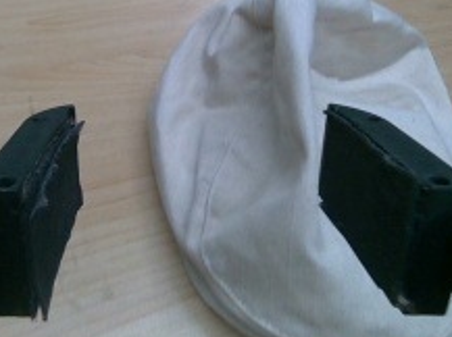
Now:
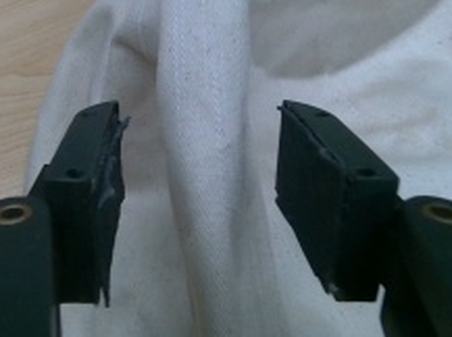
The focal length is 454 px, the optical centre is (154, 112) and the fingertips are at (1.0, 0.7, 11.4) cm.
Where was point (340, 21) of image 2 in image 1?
[345, 54]
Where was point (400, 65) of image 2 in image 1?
[381, 85]
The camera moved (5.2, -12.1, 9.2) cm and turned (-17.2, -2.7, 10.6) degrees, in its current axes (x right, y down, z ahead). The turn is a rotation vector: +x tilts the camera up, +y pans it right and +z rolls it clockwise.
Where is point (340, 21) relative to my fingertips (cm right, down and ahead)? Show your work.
Same point in image 1: (345, 54)
Lens distortion: small
With the camera's turn undone = (345, 54) rotated by (17.2, 2.7, -10.6) degrees = (363, -140)
Disparity in y = -140 - 21 = -161 px
Pixels from centre = -140 - 112 = -252 px
Depth = (focal length * move down - pixels from centre * move ahead) / disparity = (454 * (-12.1) - (-252) * 9.2) / (-161) = (-5493.4 - (-2318.4)) / (-161) = -3175 / (-161) = 19.7 cm
Right of the camera = (x - centre x) * depth / focal length = (340 - 154) * 19.7 / 454 = 8.1 cm
Down from the camera = (y - centre y) * depth / focal length = (21 - 112) * 19.7 / 454 = -3.9 cm
From the fingertips = (right, down, depth) - fingertips = (8.1, -3.9, 19.7) - (1.0, 0.7, 11.4) = (7.1, -4.6, 8.3) cm
If I closed now, would that point be between the fingertips? no
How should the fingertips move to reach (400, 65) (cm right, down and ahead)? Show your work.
Same point in image 1: (381, 85)
Lens distortion: small
With the camera's turn undone = (381, 85) rotated by (17.2, 2.7, -10.6) degrees = (405, -110)
Disparity in y = -110 - 65 = -175 px
Pixels from centre = -110 - 112 = -222 px
Depth = (focal length * move down - pixels from centre * move ahead) / disparity = (454 * (-12.1) - (-222) * 9.2) / (-175) = (-5493.4 - (-2042.4)) / (-175) = -3451 / (-175) = 19.7 cm
Right of the camera = (x - centre x) * depth / focal length = (400 - 154) * 19.7 / 454 = 10.7 cm
Down from the camera = (y - centre y) * depth / focal length = (65 - 112) * 19.7 / 454 = -2.0 cm
From the fingertips = (right, down, depth) - fingertips = (10.7, -2.0, 19.7) - (1.0, 0.7, 11.4) = (9.7, -2.7, 8.3) cm
If I closed now, would that point be between the fingertips? no
